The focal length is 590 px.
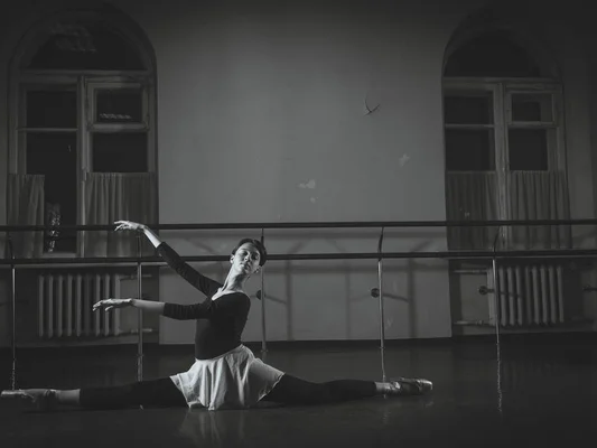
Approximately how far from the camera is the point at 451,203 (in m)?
5.23

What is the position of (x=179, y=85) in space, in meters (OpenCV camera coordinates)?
(-0.97, -1.13, 4.84)

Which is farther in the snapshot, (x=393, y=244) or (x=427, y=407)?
(x=393, y=244)

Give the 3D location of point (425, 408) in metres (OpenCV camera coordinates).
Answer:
(0.50, 0.72, 2.34)

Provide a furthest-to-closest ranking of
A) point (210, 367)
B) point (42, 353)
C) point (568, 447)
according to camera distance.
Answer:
point (42, 353), point (210, 367), point (568, 447)

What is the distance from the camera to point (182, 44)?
4.87m

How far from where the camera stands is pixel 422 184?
4.94m

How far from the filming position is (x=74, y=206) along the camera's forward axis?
5.01 metres

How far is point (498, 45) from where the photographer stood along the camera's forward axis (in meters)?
5.52

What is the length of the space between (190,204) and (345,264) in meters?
1.34

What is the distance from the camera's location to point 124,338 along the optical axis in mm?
4784

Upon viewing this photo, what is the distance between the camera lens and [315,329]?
4.74 m

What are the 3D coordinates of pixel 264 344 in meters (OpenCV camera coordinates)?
(-0.24, 0.87, 4.30)

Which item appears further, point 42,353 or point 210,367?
point 42,353

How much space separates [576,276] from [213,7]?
3.87 m

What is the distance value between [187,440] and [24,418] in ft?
2.53

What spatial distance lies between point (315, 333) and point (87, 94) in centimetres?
278

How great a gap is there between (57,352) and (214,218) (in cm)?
162

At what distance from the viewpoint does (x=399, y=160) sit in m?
4.94

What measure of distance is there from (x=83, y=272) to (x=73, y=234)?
40cm

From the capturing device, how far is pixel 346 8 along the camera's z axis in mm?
5013

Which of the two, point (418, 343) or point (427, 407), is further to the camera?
point (418, 343)

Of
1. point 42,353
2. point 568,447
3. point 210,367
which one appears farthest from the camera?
point 42,353
